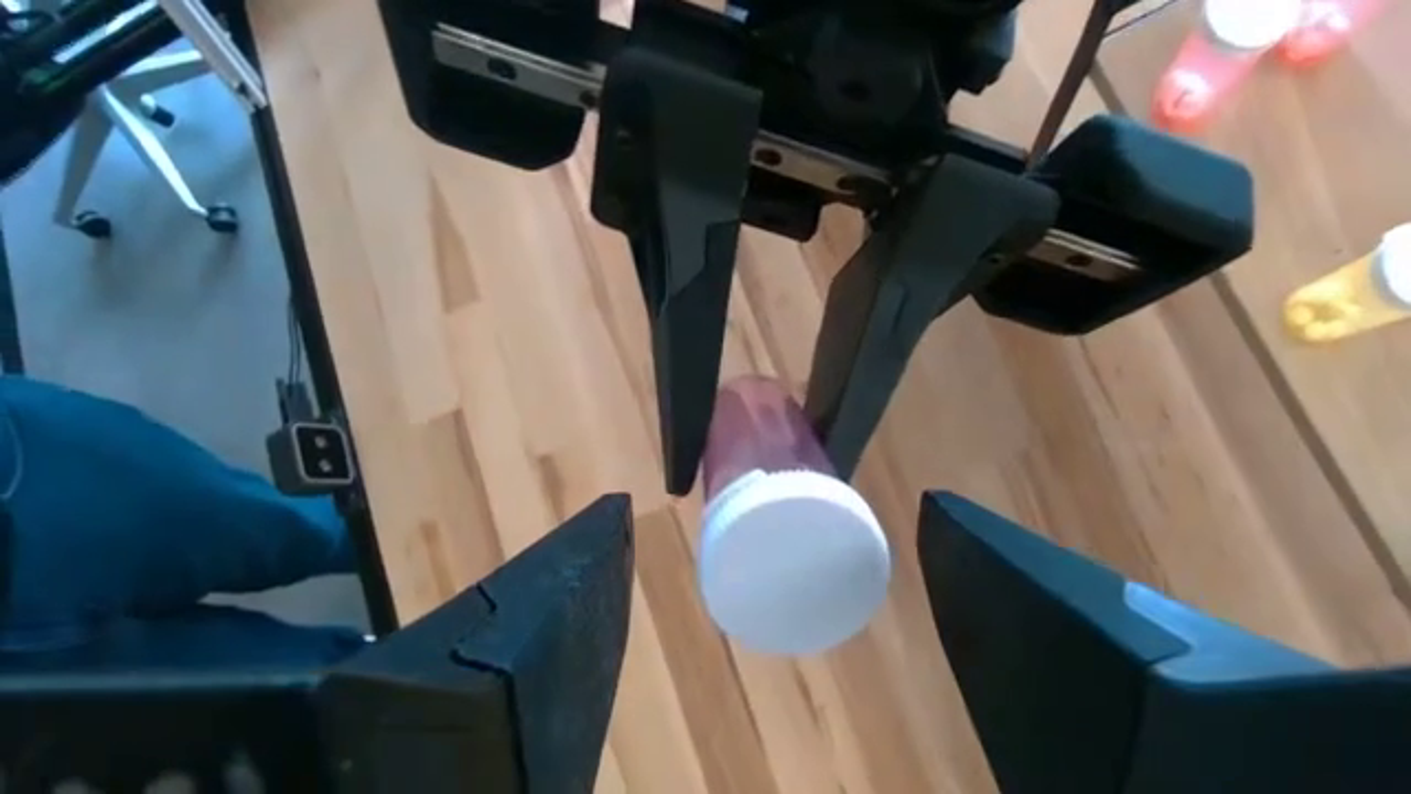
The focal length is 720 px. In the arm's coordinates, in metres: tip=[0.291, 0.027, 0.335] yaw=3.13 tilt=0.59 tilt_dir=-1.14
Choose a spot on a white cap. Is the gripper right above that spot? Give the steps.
White cap: at (796, 565)
Spot straight below the gripper: (788, 519)
Offset right in the picture ≈ 0.001 m
Offset up in the picture ≈ -0.006 m
Picture right, in the arm's axes = (cos(yaw), sin(yaw)) = (cos(3.13), sin(3.13)) = (-1.000, 0.012)
Picture up, in the arm's axes = (-sin(yaw), cos(yaw)) = (-0.012, -1.000)
Move = offset right × picture right + offset up × picture up = 0.001 × (-1.000, 0.012) + (-0.006) × (-0.012, -1.000) = (-0.001, 0.006) m
New position = tip + move = (0.291, 0.027) + (-0.001, 0.006) = (0.290, 0.033) m
Length of the move = √((-0.001)² + 0.006²) = 0.006 m
Lined up (within 0.02 m)? 0.006 < 0.02, so yes
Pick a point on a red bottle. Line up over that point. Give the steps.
Red bottle: at (1202, 80)
Spot straight below the gripper: (788, 519)
Offset right in the picture ≈ 0.127 m
Offset up in the picture ≈ 0.163 m
Picture right, in the arm's axes = (cos(yaw), sin(yaw)) = (cos(3.13), sin(3.13)) = (-1.000, 0.012)
Picture up, in the arm's axes = (-sin(yaw), cos(yaw)) = (-0.012, -1.000)
Move = offset right × picture right + offset up × picture up = 0.127 × (-1.000, 0.012) + 0.163 × (-0.012, -1.000) = (-0.129, -0.161) m
New position = tip + move = (0.291, 0.027) + (-0.129, -0.161) = (0.162, -0.134) m
Length of the move = √((-0.129)² + (-0.161)²) = 0.206 m
Already lined up (within 0.02 m)? 0.206 ≥ 0.02, so no
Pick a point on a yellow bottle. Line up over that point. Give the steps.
Yellow bottle: at (1334, 298)
Spot straight below the gripper: (788, 519)
Offset right in the picture ≈ 0.166 m
Offset up in the picture ≈ 0.080 m
Picture right, in the arm's axes = (cos(yaw), sin(yaw)) = (cos(3.13), sin(3.13)) = (-1.000, 0.012)
Picture up, in the arm's axes = (-sin(yaw), cos(yaw)) = (-0.012, -1.000)
Move = offset right × picture right + offset up × picture up = 0.166 × (-1.000, 0.012) + 0.080 × (-0.012, -1.000) = (-0.167, -0.078) m
New position = tip + move = (0.291, 0.027) + (-0.167, -0.078) = (0.124, -0.051) m
Length of the move = √((-0.167)² + (-0.078)²) = 0.184 m
Already lined up (within 0.02 m)? 0.184 ≥ 0.02, so no
